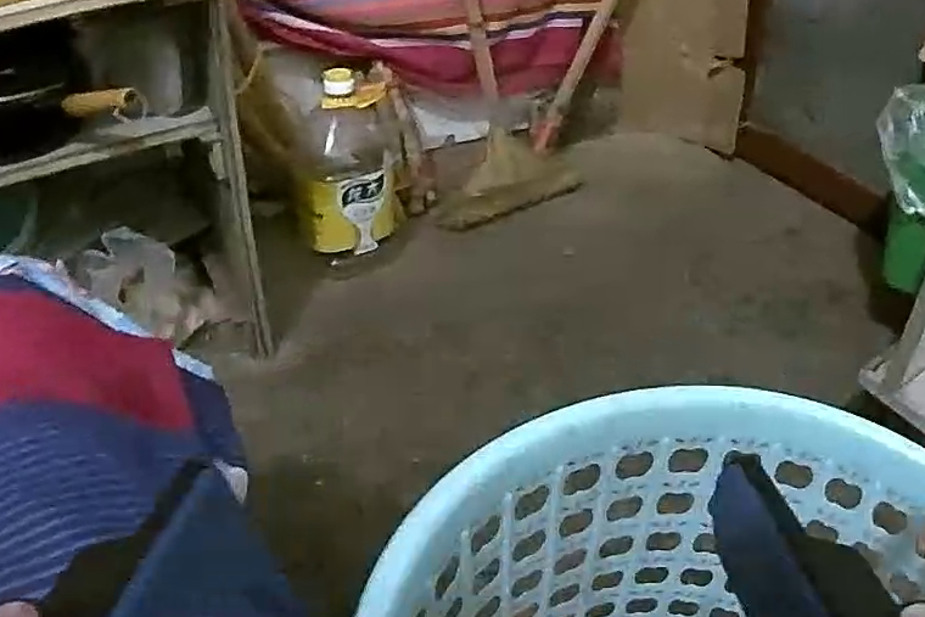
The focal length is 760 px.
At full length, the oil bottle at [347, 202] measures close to 32.1 cm.
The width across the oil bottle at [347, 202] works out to 13.4 cm.
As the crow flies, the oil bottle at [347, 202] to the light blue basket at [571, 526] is 95.0 cm.
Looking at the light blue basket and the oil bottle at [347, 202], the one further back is the oil bottle.
